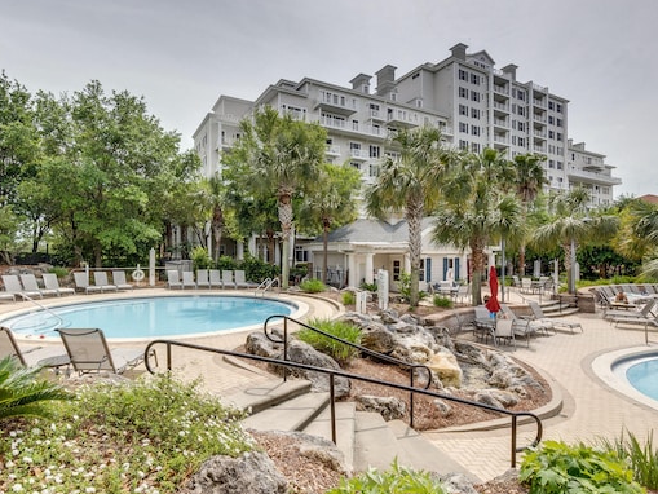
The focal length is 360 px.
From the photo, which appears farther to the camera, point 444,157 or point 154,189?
point 154,189

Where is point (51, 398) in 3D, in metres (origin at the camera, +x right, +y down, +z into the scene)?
(-2.24, 1.22, 2.70)

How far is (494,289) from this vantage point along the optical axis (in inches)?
520

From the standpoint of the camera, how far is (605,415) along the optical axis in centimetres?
713

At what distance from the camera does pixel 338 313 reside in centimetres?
1399

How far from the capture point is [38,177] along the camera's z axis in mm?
22946

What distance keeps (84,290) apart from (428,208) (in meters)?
17.6

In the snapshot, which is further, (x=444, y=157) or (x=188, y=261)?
(x=188, y=261)

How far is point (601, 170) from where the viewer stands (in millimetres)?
70983

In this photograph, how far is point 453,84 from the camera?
49.4 meters

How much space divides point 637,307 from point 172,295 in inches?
876

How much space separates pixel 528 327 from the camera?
1258 centimetres

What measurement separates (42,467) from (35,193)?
2559 cm

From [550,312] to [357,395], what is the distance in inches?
631

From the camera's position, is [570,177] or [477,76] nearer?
[477,76]

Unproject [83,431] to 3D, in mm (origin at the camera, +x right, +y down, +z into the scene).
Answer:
(-1985, 1486, 2731)

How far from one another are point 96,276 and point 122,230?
16.8 feet

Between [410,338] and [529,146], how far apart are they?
58074 millimetres

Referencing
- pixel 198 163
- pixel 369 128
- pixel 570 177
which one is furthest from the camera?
pixel 570 177

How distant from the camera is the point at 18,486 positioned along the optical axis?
1982 mm

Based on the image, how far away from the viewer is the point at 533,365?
1023cm

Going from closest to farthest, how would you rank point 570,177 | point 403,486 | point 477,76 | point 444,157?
point 403,486 → point 444,157 → point 477,76 → point 570,177

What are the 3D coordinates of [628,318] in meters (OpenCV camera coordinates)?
(11.92, 2.88, 15.52)
